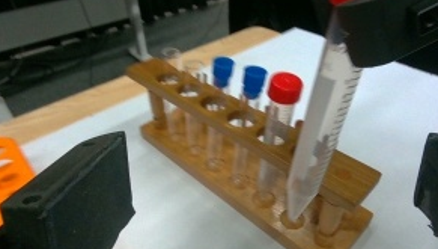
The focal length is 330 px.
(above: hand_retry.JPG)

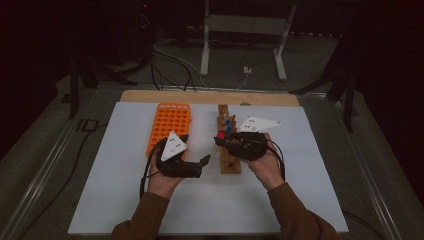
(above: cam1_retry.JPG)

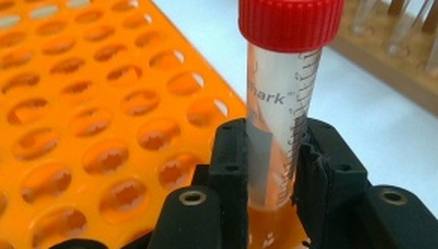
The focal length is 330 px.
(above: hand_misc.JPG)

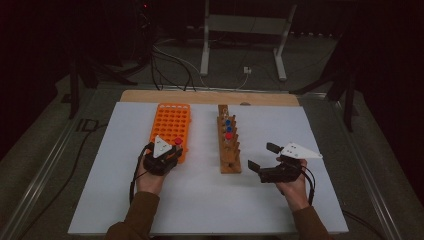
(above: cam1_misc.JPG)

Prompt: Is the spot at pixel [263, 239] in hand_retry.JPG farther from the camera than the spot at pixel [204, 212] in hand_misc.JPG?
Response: yes

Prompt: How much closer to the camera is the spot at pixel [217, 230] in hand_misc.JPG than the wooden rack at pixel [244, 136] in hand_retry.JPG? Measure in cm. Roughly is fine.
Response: 17 cm

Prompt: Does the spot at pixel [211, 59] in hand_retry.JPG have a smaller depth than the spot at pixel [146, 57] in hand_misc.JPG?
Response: no

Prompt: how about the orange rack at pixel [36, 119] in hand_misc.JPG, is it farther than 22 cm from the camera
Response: no

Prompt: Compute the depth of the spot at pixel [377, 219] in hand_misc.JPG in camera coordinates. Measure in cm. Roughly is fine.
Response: 6 cm

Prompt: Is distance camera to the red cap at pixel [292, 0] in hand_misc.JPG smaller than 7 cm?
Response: yes

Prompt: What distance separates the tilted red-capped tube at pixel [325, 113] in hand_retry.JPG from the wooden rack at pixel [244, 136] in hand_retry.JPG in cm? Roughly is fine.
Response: 10 cm

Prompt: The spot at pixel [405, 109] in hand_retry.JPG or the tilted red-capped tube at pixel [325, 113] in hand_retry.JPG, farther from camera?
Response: the spot at pixel [405, 109] in hand_retry.JPG

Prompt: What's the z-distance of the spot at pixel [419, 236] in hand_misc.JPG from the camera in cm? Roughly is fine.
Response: 6 cm

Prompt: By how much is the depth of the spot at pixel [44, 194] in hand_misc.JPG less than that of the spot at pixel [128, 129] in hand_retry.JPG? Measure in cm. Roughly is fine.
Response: 26 cm

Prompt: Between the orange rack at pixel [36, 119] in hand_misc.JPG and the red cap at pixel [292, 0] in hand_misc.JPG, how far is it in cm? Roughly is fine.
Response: 14 cm

